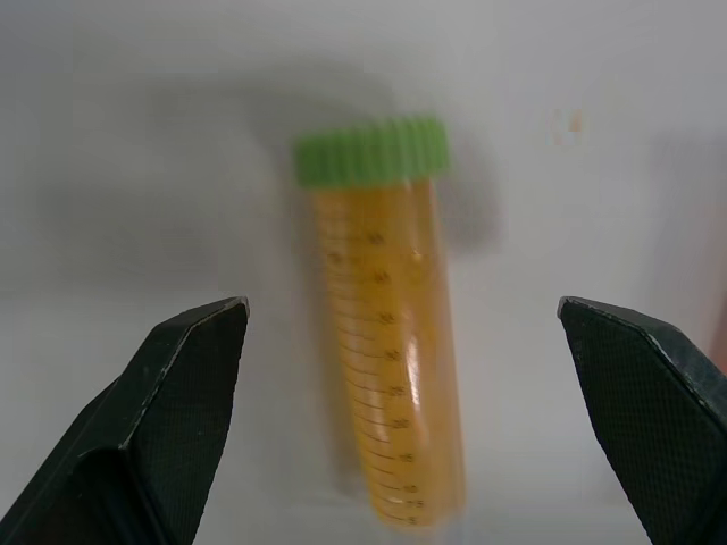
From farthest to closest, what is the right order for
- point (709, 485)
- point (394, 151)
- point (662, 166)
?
1. point (662, 166)
2. point (394, 151)
3. point (709, 485)

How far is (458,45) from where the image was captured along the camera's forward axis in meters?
0.105

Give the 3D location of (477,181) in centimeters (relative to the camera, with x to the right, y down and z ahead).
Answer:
(2.9, -2.4, 11.4)

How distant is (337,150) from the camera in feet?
0.298

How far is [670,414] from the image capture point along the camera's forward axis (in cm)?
6.5

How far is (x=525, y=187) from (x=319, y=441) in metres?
0.089

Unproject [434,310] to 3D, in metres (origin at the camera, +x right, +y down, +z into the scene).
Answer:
(0.017, 0.009, 0.108)

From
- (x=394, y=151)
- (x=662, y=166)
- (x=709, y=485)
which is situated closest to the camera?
(x=709, y=485)

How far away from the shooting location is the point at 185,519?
0.221ft

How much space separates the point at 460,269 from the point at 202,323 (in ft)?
0.226

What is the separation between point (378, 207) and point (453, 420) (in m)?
0.065

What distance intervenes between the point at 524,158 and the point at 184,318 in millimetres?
89

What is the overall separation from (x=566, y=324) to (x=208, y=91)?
0.096 metres

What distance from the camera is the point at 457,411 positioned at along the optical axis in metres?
0.126

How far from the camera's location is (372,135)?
0.292ft

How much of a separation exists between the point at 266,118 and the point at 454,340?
7.6 cm

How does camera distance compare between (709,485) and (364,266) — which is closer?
(709,485)

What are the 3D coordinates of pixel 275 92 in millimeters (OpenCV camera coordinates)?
(-20, -43, 104)

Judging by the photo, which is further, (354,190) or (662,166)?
(662,166)

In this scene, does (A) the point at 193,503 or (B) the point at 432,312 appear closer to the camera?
(A) the point at 193,503

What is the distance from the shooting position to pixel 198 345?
0.246 ft

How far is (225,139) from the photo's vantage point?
0.349 feet

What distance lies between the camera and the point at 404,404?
11.1 centimetres
